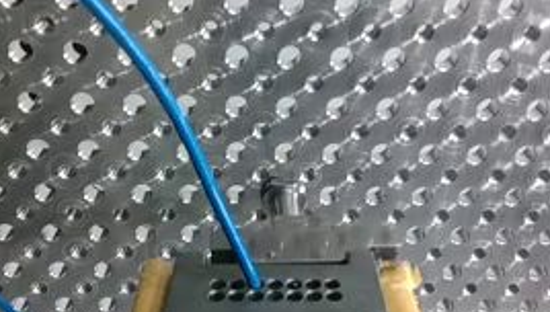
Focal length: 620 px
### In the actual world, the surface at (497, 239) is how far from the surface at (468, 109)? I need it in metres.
0.066

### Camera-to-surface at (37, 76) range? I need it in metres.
0.237

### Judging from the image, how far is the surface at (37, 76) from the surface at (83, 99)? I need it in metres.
0.018

